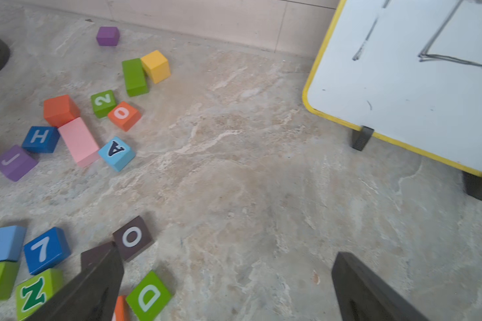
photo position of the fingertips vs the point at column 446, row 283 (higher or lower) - higher
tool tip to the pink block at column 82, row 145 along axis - 181 mm
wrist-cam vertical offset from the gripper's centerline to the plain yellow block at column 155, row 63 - up 29 mm
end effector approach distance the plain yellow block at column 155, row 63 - 282 mm
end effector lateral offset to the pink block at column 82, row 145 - left 183 mm
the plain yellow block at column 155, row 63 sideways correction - left 110 mm
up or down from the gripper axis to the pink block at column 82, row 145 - down
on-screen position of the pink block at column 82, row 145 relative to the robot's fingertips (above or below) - above
